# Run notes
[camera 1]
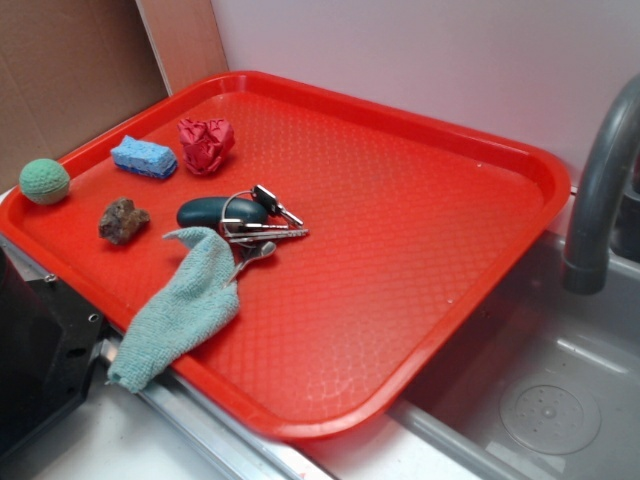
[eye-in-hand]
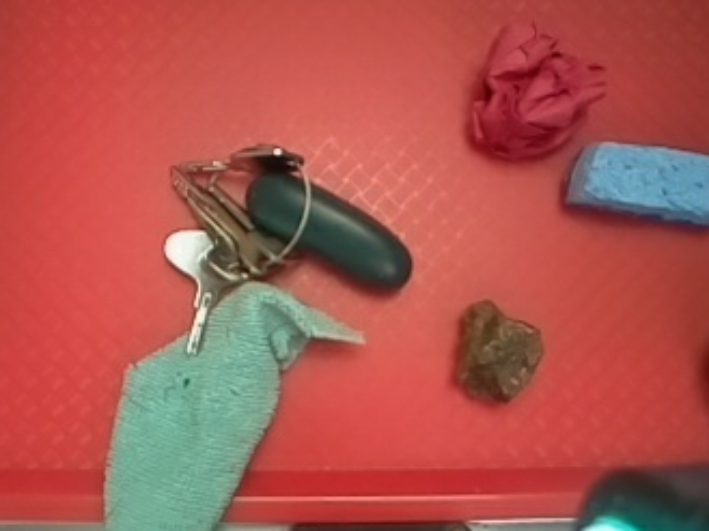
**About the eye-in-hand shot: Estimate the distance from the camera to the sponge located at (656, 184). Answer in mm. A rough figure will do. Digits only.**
286

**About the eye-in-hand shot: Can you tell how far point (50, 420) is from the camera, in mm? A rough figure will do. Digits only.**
268

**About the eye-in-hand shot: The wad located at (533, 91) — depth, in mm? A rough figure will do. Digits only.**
288

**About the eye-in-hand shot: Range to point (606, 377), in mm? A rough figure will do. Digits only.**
289

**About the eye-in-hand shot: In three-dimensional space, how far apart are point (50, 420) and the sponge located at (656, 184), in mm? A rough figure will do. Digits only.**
256

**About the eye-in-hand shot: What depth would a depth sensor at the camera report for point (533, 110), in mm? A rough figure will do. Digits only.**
288

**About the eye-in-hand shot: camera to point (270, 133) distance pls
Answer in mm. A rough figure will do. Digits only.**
295

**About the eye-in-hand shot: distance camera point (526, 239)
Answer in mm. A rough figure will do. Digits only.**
297

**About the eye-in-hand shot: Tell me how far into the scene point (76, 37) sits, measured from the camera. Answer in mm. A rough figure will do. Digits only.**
295

